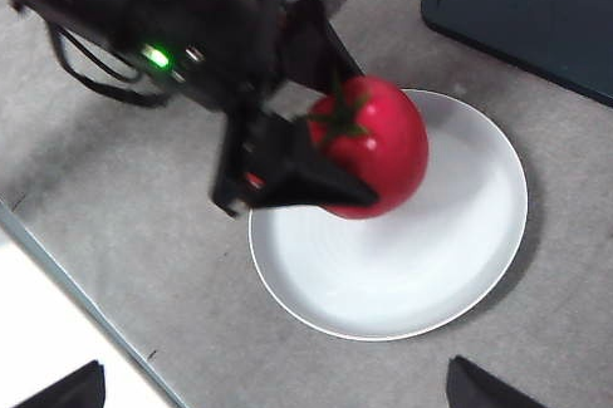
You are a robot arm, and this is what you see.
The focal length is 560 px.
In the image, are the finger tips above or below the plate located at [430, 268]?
Below
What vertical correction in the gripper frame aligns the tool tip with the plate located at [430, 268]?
Down by 0.077 meters
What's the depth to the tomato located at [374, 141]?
0.306 meters
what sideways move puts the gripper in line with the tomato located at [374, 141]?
Right by 0.053 meters
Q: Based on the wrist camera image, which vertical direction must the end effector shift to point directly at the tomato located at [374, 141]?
Up
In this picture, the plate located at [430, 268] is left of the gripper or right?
Right
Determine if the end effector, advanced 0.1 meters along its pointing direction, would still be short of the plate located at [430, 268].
Yes
